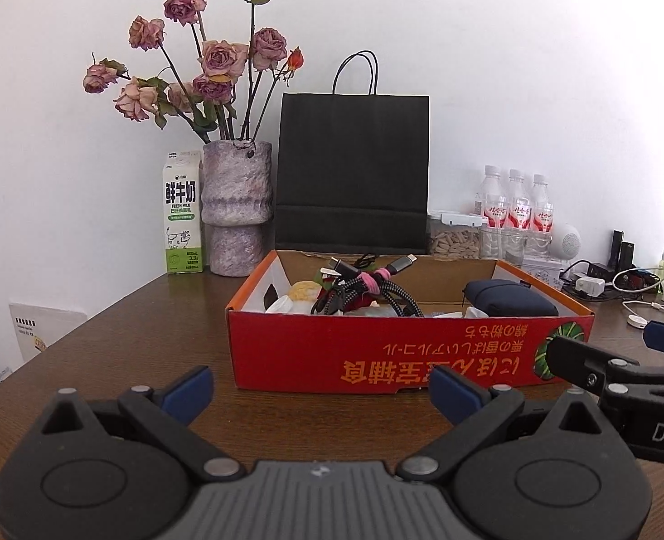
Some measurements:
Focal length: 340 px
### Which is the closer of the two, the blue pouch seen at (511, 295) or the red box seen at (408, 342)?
red box

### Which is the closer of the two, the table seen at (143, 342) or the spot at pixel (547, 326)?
spot at pixel (547, 326)

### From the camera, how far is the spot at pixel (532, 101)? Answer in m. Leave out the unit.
0.589

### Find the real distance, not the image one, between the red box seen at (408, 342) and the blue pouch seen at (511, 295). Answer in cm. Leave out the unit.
12.6

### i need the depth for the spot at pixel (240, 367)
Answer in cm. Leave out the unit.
25.3

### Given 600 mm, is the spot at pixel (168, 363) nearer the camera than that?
yep

